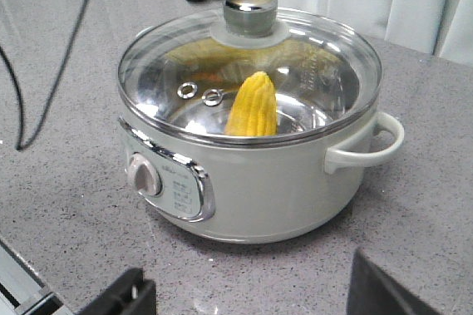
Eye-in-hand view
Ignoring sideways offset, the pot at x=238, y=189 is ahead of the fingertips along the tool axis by 20 cm.
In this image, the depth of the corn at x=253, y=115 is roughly 39 cm.
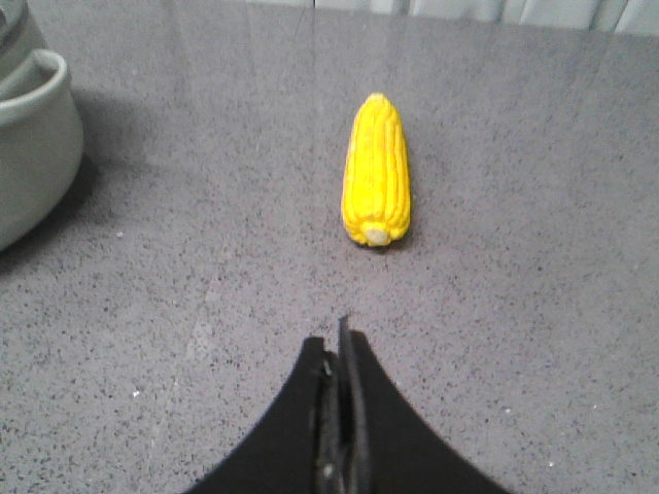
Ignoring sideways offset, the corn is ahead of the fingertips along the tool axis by 25 cm.
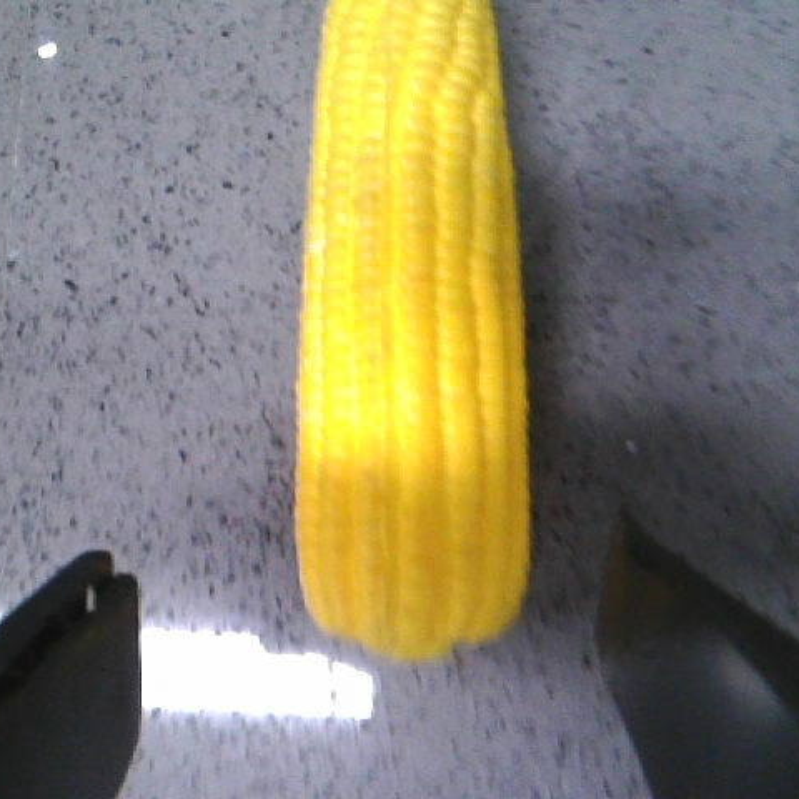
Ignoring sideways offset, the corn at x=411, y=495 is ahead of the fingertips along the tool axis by 5 cm.
